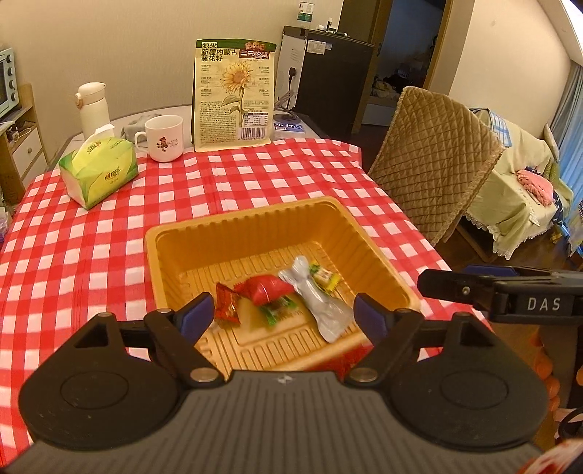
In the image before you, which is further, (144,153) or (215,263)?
(144,153)

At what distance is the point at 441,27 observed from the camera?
1.354 meters

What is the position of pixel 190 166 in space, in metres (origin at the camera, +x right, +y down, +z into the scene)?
(-0.197, -0.134, 0.533)

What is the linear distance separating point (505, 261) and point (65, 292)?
2.464 m

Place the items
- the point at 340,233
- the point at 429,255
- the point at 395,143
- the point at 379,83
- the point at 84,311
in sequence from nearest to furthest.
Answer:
1. the point at 84,311
2. the point at 340,233
3. the point at 429,255
4. the point at 395,143
5. the point at 379,83

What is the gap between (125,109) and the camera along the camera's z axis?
39.50 inches

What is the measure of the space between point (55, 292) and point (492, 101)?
2.706m

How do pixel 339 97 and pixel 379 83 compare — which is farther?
pixel 379 83

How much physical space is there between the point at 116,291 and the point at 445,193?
92.4 cm

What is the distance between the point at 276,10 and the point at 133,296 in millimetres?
1241

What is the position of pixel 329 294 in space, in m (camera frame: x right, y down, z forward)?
(0.055, 0.079, 0.326)

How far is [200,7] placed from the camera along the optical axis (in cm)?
81.9

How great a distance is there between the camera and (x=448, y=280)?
0.147m

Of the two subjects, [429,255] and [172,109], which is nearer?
[429,255]

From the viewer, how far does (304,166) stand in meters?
0.590

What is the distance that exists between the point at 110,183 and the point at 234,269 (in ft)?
0.952

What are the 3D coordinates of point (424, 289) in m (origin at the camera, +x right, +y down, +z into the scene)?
(0.096, 0.040, 0.165)

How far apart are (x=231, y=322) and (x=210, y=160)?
0.379 metres

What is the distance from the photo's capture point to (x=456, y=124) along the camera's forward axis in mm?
708

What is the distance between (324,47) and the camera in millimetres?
847

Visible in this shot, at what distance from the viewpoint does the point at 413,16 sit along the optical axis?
244.4cm

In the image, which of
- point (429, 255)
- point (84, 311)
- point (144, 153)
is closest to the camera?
point (84, 311)

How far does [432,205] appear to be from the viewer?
2.770 feet
